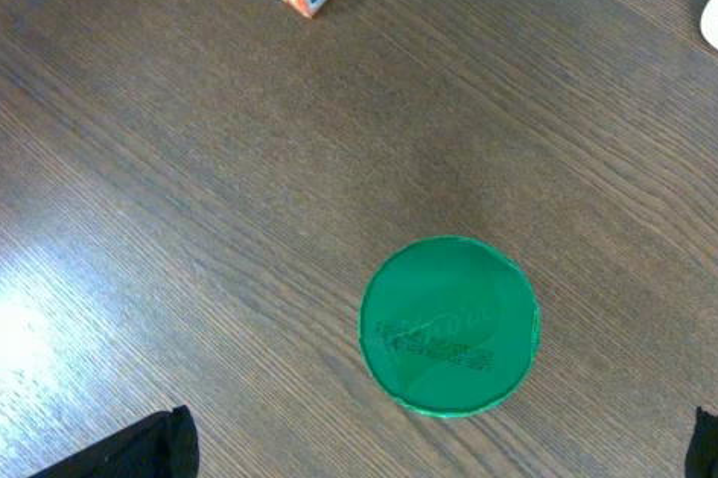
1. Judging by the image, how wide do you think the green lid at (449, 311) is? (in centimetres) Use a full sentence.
From the image, the width of the green lid at (449, 311) is estimated at 6.5 cm.
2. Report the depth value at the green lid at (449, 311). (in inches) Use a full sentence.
In camera coordinates, the green lid at (449, 311) has a depth of 7.0 in.
